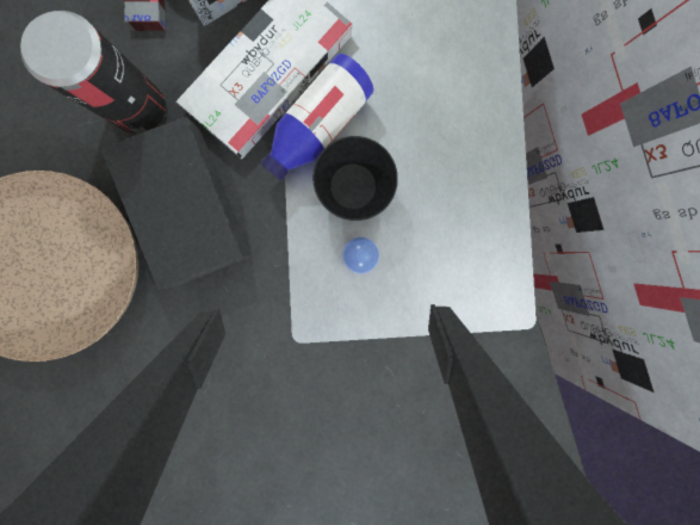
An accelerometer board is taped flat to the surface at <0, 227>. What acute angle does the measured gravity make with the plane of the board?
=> 73 deg.
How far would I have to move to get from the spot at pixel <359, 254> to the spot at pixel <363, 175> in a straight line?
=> 10.4 cm.
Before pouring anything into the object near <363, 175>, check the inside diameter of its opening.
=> 9.0 cm.
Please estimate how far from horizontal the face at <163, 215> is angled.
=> 0 deg.
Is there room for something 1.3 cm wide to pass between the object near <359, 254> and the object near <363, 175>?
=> Yes.
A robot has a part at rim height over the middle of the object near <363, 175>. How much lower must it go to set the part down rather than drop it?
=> 4.4 cm.
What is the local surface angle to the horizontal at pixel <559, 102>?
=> 90 deg.
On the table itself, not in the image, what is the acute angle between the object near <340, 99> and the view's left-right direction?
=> 50 deg.
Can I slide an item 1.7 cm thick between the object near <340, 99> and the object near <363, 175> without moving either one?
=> No.
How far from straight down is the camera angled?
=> 3 deg.
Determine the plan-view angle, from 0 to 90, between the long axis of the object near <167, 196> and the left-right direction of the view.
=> 68 deg.
